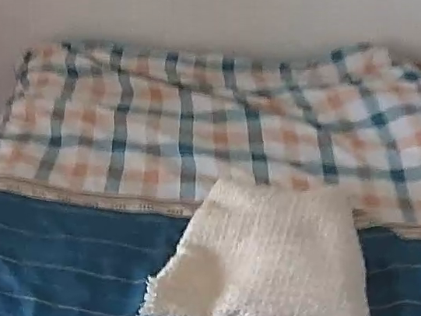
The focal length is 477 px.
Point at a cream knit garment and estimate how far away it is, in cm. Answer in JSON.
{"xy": [268, 278], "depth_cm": 68.0}
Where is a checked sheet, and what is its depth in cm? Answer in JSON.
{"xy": [229, 122], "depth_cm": 95.6}
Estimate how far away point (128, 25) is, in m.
1.110
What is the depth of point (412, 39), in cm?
102.6
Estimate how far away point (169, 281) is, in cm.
67.4
